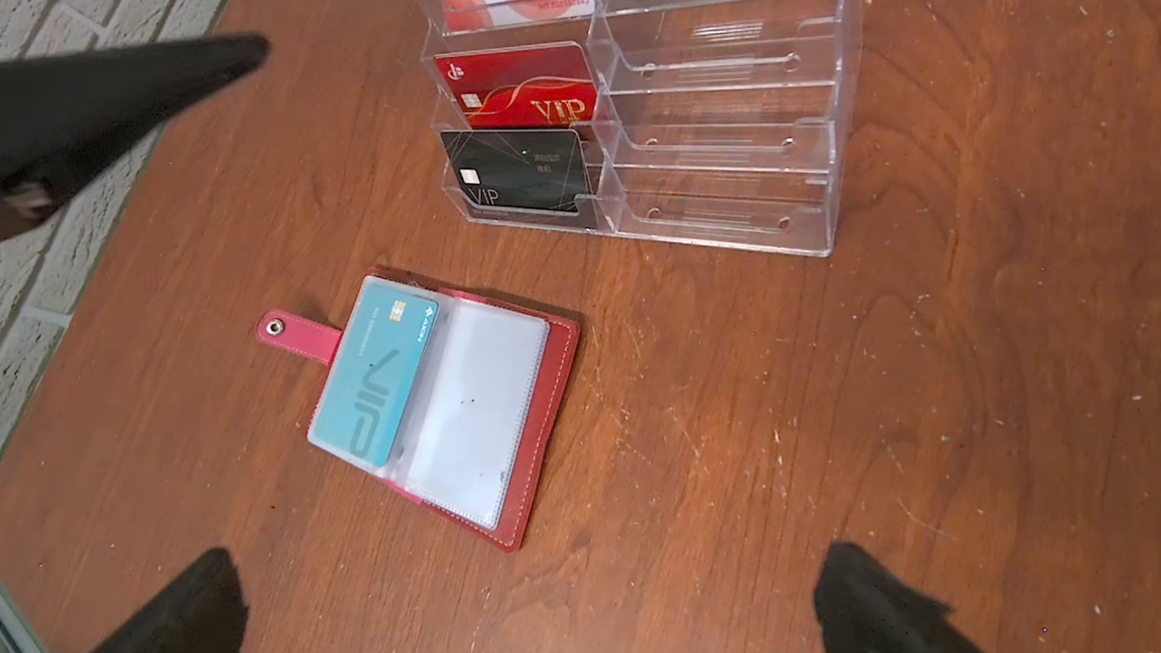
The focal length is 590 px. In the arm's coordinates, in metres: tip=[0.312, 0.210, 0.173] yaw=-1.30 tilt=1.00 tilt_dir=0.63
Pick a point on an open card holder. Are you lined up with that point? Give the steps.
Open card holder: pixel (543, 404)
Spot straight below the gripper: (730, 555)
Error right in the picture ≈ -0.076 m
Error up in the picture ≈ 0.062 m
Picture right, in the arm's axes = (cos(yaw), sin(yaw)) = (cos(-1.30), sin(-1.30)) = (0.267, -0.964)
Picture up, in the arm's axes = (-sin(yaw), cos(yaw)) = (0.964, 0.267)
Move = error right × picture right + error up × picture up = -0.076 × (0.267, -0.964) + 0.062 × (0.964, 0.267) = (0.039, 0.090) m
Target = tip + move = (0.312, 0.210) + (0.039, 0.090) = (0.351, 0.300) m
Length of the move = √(0.039² + 0.090²) = 0.098 m
Lined up (within 0.02 m)? 0.098 ≥ 0.02, so no
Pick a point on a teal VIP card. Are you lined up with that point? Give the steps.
Teal VIP card: pixel (372, 391)
Spot straight below the gripper: (730, 555)
Error right in the picture ≈ -0.178 m
Error up in the picture ≈ 0.076 m
Picture right, in the arm's axes = (cos(yaw), sin(yaw)) = (cos(-1.30), sin(-1.30)) = (0.267, -0.964)
Picture up, in the arm's axes = (-sin(yaw), cos(yaw)) = (0.964, 0.267)
Move = error right × picture right + error up × picture up = -0.178 × (0.267, -0.964) + 0.076 × (0.964, 0.267) = (0.026, 0.192) m
Target = tip + move = (0.312, 0.210) + (0.026, 0.192) = (0.338, 0.402) m
Length of the move = √(0.026² + 0.192²) = 0.194 m
Lined up (within 0.02 m)? 0.194 ≥ 0.02, so no
